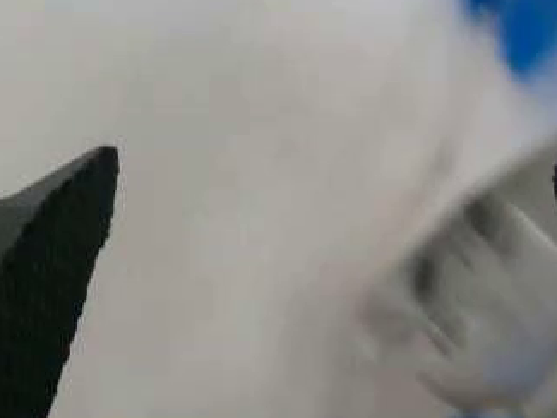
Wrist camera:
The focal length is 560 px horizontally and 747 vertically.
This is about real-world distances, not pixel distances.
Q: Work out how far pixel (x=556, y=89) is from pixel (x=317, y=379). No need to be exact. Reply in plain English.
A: The straight-line distance between pixel (x=556, y=89) and pixel (x=317, y=379) is 298 millimeters.
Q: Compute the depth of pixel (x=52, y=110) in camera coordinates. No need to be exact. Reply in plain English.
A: The estimated depth of pixel (x=52, y=110) from the camera is 358 millimeters.
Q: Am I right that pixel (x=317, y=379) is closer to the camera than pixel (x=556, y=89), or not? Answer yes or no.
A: No
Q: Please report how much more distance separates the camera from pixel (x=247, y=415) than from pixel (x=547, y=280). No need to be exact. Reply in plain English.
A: With pixel (x=547, y=280) set to zero depth, pixel (x=247, y=415) sits at 162 millimeters.
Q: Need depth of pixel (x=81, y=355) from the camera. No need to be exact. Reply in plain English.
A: The distance from the camera to pixel (x=81, y=355) comes out to 465 millimeters.
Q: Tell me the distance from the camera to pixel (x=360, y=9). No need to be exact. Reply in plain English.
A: From where the picture was taken, pixel (x=360, y=9) is about 353 millimeters away.
